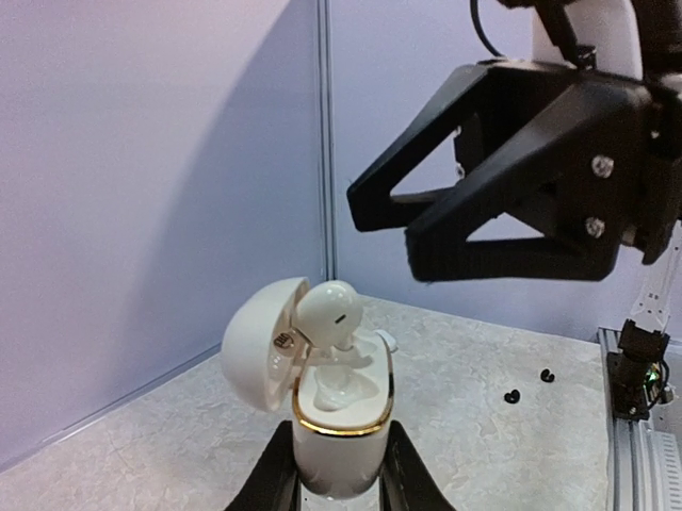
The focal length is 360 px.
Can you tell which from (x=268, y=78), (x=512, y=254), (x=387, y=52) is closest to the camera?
(x=512, y=254)

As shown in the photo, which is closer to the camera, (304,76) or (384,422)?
(384,422)

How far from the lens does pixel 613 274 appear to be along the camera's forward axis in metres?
0.635

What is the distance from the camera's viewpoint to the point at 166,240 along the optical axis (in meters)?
0.597

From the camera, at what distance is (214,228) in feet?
2.251

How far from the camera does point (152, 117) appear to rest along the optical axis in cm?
53.1

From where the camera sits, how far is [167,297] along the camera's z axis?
24.07 inches

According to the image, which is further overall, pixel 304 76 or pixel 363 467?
pixel 304 76

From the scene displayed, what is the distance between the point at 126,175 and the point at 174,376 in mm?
369

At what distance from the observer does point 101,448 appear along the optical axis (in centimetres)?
40.5

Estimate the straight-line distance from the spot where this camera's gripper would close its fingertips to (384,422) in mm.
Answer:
31

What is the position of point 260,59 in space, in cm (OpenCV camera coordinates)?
(-17.0, -42.1, 70.9)

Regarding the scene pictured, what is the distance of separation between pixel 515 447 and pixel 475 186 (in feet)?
1.593

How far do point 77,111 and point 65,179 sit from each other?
0.104 metres

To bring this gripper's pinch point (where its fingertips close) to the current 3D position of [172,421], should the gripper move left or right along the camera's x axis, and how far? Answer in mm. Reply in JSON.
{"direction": "left", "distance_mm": 259}

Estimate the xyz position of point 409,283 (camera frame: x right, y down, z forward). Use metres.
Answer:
(0.184, 0.085, 0.919)

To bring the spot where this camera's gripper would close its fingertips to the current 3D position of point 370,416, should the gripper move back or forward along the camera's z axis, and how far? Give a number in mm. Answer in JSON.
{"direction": "back", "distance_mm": 23}

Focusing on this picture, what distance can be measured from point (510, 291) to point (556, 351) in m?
0.194

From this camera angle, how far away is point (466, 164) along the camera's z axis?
0.140 metres

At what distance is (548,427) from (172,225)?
2.315 feet

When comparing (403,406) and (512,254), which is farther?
(403,406)

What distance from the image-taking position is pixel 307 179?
3.002ft

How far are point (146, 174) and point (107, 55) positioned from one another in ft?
0.696

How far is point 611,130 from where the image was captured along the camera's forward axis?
2.99 inches

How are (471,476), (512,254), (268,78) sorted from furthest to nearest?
1. (268,78)
2. (471,476)
3. (512,254)

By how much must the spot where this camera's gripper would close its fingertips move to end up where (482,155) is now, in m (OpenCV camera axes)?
(0.056, -0.089, 0.038)

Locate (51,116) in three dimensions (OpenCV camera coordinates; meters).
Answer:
(-0.411, -0.193, 0.384)
